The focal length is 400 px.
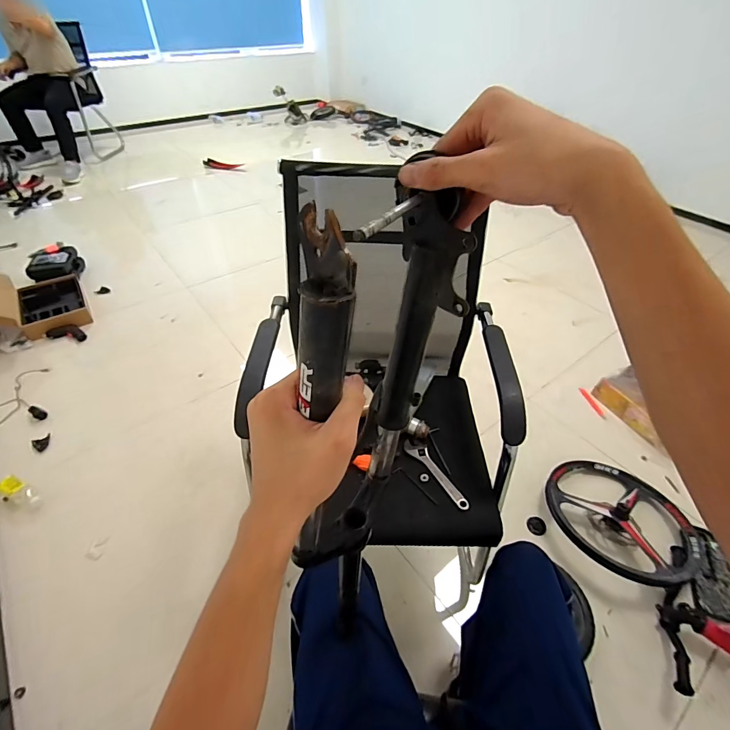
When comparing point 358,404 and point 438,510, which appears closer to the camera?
point 358,404

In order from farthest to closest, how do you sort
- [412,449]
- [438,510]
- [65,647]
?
[65,647], [412,449], [438,510]

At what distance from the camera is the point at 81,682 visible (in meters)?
0.97

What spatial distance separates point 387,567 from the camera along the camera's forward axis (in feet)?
3.69

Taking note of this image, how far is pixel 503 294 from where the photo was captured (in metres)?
2.08

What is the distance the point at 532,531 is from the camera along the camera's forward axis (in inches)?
48.22

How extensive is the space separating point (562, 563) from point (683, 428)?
1136 mm

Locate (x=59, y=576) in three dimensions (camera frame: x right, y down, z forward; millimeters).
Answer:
(-832, 575, 1110)

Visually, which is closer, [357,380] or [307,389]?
[307,389]

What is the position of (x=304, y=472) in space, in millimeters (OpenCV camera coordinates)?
(-40, 71, 267)

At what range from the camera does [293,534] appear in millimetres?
273

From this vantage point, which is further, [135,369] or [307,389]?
[135,369]

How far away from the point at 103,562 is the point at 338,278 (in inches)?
51.80

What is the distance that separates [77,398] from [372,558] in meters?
1.33

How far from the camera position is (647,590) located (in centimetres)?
108.3

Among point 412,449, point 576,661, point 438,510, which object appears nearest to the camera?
point 576,661

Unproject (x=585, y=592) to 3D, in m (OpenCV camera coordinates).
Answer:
(0.604, 0.623, 1.098)

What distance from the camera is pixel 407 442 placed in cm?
89.8

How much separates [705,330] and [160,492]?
1.43m

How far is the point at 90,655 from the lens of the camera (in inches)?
39.94

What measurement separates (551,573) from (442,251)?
63.4 centimetres

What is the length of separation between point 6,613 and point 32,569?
0.10 metres

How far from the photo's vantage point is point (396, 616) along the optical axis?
106.4cm
